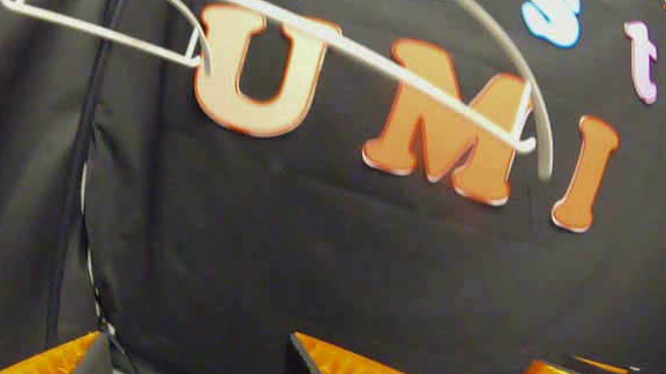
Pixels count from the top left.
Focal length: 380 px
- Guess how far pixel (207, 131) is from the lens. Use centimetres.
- 78.3 cm
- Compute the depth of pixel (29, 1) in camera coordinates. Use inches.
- 18.6 in
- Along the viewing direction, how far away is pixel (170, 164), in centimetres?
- 80.4 cm
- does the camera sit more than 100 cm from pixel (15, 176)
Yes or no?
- no
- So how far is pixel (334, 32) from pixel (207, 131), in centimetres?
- 38.0 cm
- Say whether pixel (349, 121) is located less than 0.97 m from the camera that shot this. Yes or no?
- yes
